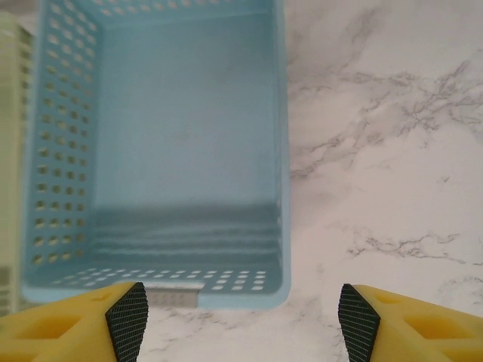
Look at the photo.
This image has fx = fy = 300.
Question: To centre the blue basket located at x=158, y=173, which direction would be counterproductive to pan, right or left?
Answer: Right

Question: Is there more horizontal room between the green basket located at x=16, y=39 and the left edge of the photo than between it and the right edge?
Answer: No

